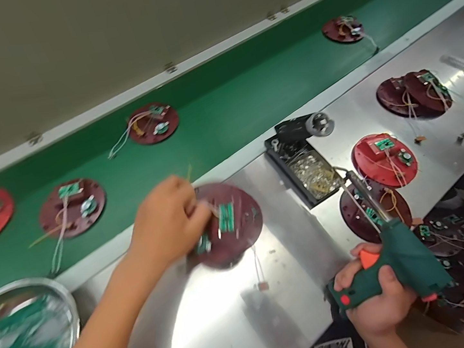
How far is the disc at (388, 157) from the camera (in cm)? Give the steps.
Opposite edges: (351, 161), (417, 161)
Physical size ≈ 13.5 cm
Size in the image = 417 − 351 = 66 px
Focal length ≈ 230 px
Depth = focal length × physical size / size in the image = 230 × 13.5 / 66 = 47.0 cm
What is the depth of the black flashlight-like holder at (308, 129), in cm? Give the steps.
Opposite edges: (277, 136), (333, 121)
Physical size ≈ 10.7 cm
Size in the image = √((333 − 277)² + (136 − 121)²) = 58 px
Depth = focal length × physical size / size in the image = 230 × 10.7 / 58 = 42.4 cm
